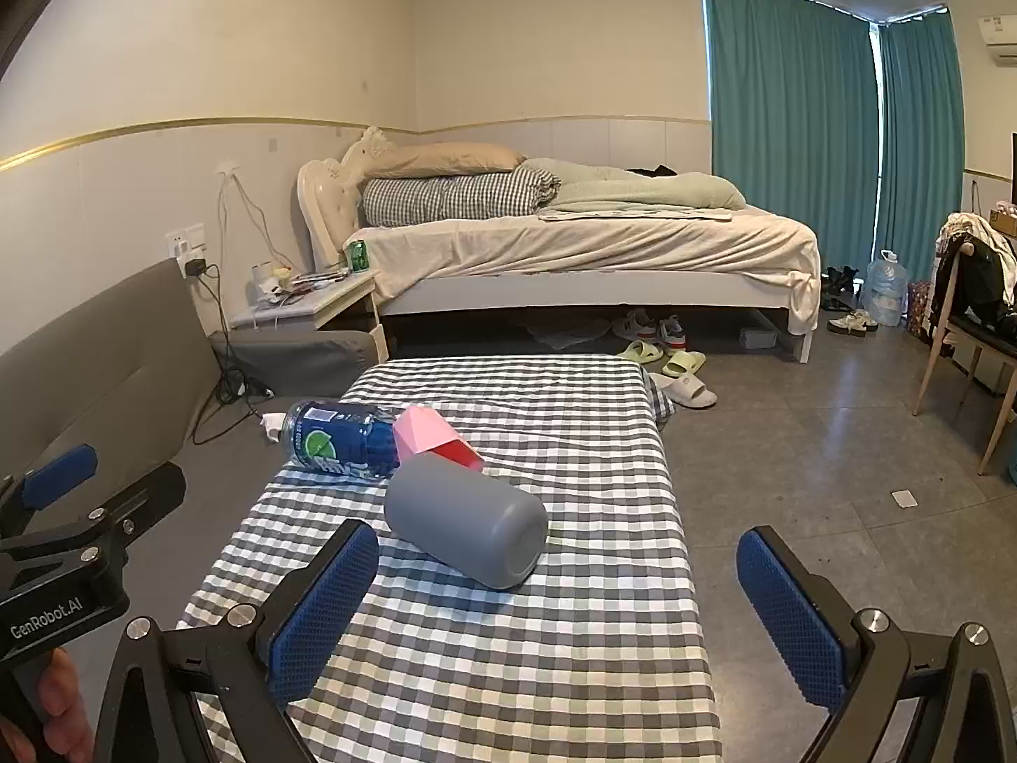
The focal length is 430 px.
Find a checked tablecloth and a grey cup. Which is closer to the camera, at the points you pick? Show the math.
Checked tablecloth: at (504, 686), depth ≈ 21.3 cm
Grey cup: at (465, 519), depth ≈ 25.4 cm
Compare the depths: 21.3 < 25.4
Closer: checked tablecloth
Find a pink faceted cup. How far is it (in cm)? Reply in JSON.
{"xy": [427, 435], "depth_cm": 34.3}
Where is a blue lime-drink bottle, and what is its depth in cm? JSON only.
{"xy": [343, 444], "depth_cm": 35.5}
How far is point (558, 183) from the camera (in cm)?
192.3
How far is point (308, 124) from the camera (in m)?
1.40
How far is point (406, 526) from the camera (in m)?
0.27
